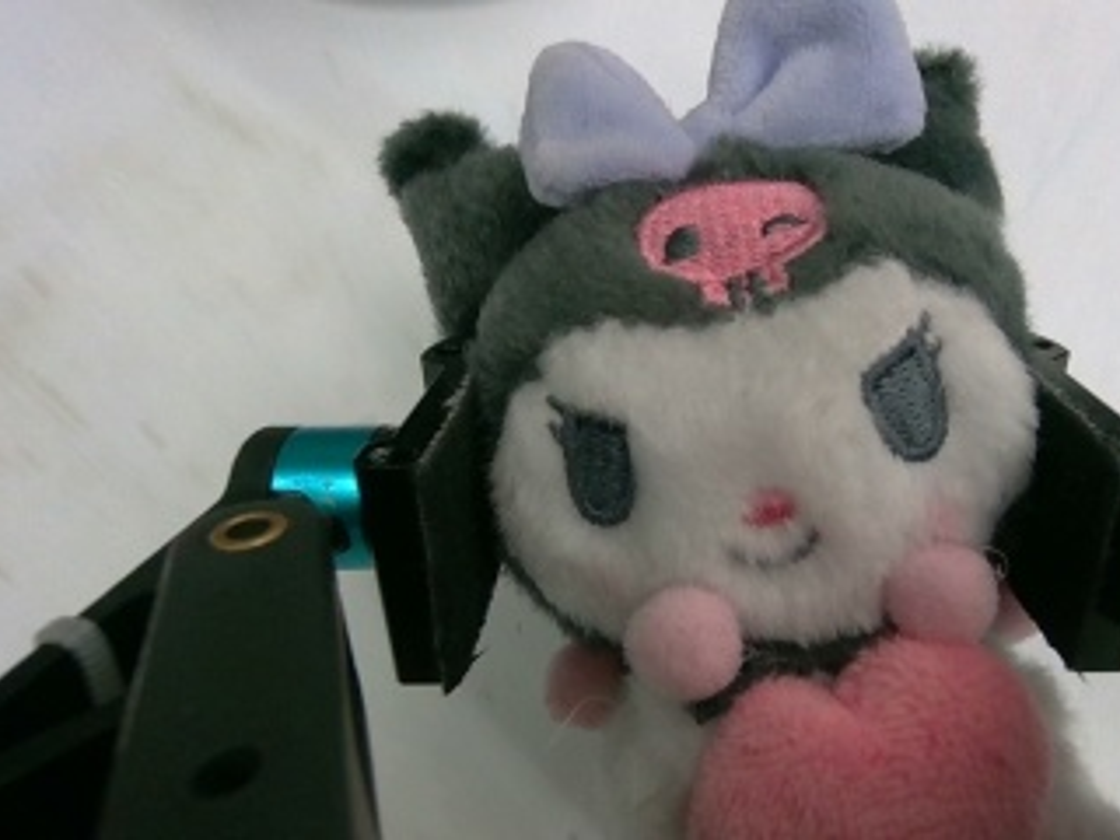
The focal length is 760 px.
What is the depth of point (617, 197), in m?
0.09
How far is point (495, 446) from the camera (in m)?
0.09
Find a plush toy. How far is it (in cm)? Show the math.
Pixel: (722, 278)
Opposite edges: (498, 519), (1030, 395)
Apparent size = sqrt((1030 - 498)^2 + (519 - 395)^2) = 546 px
Physical size ≈ 5.9 cm
Distance from the camera = focal length * physical size / apparent size = 760 * 5.9 / 546 = 8.2 cm
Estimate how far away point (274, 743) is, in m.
0.05
